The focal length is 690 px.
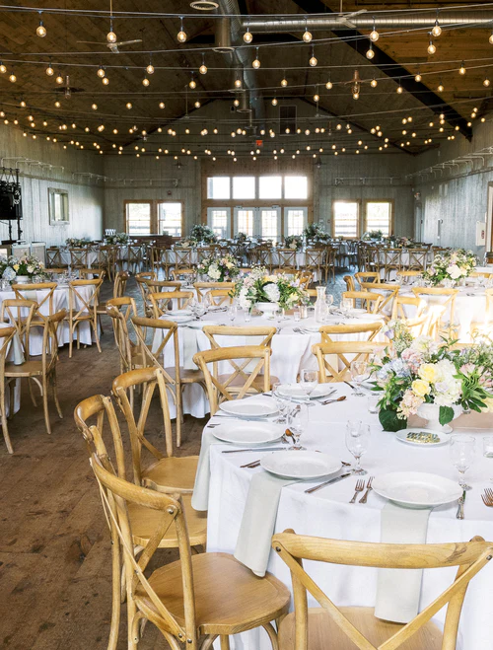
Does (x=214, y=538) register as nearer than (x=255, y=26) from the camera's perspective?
Yes

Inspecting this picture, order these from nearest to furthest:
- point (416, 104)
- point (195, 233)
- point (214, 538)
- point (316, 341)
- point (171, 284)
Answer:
1. point (214, 538)
2. point (316, 341)
3. point (171, 284)
4. point (416, 104)
5. point (195, 233)

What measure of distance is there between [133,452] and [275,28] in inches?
416

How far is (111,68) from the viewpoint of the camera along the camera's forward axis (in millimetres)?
14758

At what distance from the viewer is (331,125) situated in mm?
22547

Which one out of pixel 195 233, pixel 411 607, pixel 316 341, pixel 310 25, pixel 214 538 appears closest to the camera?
pixel 411 607

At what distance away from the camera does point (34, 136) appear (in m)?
17.2

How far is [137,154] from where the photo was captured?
23250 mm

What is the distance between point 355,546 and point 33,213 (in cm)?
1776

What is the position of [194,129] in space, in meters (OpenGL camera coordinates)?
(-1.78, 6.70, -23.62)

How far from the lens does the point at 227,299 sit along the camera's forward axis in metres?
7.49

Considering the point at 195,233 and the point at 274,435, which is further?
the point at 195,233

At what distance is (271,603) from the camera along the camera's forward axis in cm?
199

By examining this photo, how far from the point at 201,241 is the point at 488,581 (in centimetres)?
1756

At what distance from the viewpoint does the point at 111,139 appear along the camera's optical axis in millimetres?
22016

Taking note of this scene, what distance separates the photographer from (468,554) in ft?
4.50

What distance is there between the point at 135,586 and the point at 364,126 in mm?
21774

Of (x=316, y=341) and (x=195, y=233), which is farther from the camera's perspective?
(x=195, y=233)

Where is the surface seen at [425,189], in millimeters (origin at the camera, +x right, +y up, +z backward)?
(5763, 4350, -22172)

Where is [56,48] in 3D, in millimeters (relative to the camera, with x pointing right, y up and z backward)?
(-3444, 5010, -12492)

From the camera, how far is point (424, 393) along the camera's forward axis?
2.40m

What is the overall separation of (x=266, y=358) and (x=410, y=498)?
1684mm

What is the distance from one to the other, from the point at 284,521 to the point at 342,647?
40cm
